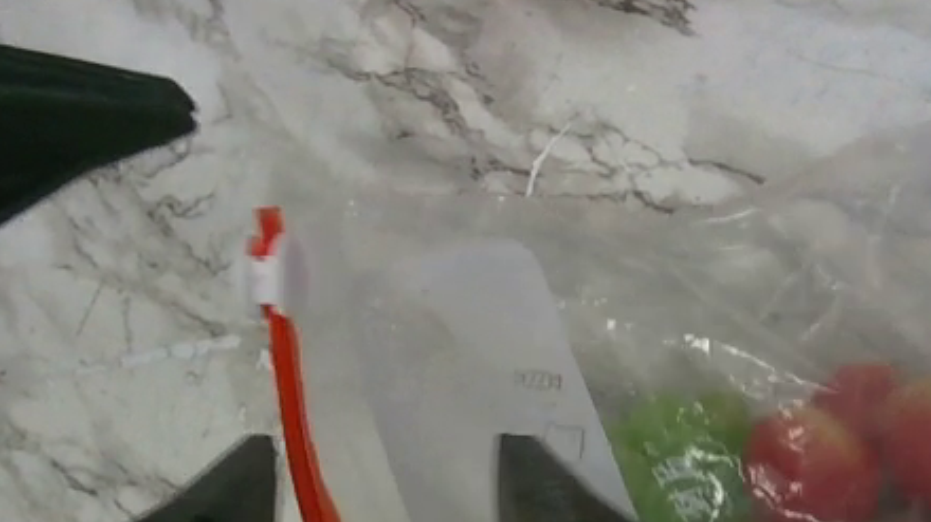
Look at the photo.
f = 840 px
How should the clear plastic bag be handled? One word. Gently
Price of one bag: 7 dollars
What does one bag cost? 7 dollars
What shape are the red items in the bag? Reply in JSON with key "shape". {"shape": "round"}
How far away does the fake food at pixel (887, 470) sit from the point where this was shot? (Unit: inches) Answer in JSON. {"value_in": 10.5}
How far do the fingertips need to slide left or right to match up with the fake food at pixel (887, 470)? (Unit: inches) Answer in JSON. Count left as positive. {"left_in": -6.2}
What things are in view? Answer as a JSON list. ["marbled surface", "clear plastic bag", "red round items", "green item", "orange-red strip", "pale flat card-like piece", "dark green tapered object"]
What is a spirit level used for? A spirit level is used to check whether a surface is perfectly horizontal or vertical.
